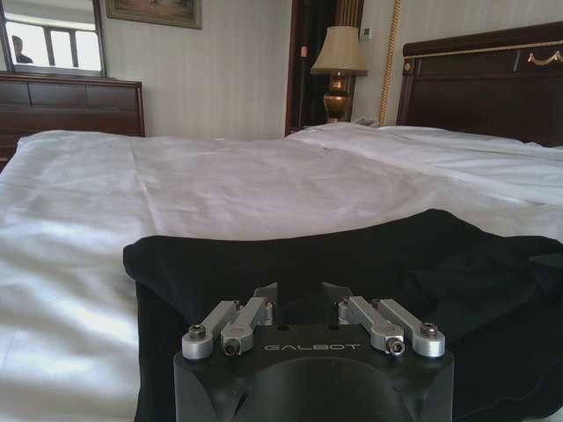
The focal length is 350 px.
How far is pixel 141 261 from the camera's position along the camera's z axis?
355 mm

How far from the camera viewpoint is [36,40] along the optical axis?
272.1 cm

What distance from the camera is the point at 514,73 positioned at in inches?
67.74

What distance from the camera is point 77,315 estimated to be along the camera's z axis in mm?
309

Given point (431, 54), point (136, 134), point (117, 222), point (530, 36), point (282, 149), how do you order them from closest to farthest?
1. point (117, 222)
2. point (282, 149)
3. point (530, 36)
4. point (431, 54)
5. point (136, 134)

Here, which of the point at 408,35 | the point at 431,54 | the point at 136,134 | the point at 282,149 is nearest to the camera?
the point at 282,149

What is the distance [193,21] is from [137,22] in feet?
1.639

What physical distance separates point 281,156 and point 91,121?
2.220 meters

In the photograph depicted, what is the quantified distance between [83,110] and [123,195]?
8.132 ft

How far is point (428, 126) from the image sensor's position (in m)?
2.204

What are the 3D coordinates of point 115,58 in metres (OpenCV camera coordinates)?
(-1.480, -1.387, 3.034)

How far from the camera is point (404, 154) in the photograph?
1.192 meters

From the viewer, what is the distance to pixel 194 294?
0.298 m

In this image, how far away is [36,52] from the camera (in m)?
2.744

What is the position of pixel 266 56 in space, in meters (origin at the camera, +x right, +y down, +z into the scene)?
(-0.174, -1.678, 3.646)

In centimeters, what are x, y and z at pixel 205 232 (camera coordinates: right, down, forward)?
(-11.7, 2.5, 52.1)

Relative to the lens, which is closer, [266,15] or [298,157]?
[298,157]

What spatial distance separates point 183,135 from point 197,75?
60.7 centimetres

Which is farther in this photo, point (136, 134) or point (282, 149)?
point (136, 134)

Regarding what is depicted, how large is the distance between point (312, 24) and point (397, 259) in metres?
3.740

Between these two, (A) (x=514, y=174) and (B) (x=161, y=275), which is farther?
(A) (x=514, y=174)

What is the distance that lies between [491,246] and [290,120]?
143.46 inches

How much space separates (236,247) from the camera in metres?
0.426
